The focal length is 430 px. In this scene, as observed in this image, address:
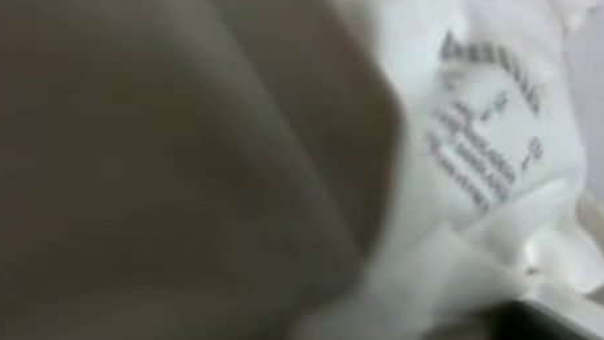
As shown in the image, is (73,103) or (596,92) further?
(596,92)

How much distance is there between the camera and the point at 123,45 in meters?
0.100

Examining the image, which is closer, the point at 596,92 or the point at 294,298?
the point at 294,298

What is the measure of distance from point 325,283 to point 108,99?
6.5cm

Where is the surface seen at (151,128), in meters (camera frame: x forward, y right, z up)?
(0.100, -0.035, 0.010)

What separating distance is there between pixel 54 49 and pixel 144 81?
0.063 ft

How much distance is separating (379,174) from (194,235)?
1.84 inches

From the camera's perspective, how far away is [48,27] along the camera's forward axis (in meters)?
0.096

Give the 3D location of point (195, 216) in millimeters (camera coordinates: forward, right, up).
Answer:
(100, -24, -11)

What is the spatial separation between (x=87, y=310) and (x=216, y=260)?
0.090ft

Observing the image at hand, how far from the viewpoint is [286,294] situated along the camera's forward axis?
3.94 inches

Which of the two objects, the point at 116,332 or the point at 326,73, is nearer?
the point at 116,332

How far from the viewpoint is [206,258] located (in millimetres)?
99

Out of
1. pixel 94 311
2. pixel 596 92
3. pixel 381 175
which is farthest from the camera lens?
pixel 596 92

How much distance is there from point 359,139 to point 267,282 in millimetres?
42

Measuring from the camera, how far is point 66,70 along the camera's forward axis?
0.316ft

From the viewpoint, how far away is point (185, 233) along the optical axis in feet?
0.323

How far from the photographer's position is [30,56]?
9.4 centimetres

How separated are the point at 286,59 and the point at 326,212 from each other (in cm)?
4.2

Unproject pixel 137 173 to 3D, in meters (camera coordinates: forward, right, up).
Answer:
(0.098, -0.037, -0.001)

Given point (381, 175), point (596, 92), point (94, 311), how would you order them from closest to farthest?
point (94, 311), point (381, 175), point (596, 92)

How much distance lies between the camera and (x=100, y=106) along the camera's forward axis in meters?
0.097

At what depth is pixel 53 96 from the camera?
0.095 m
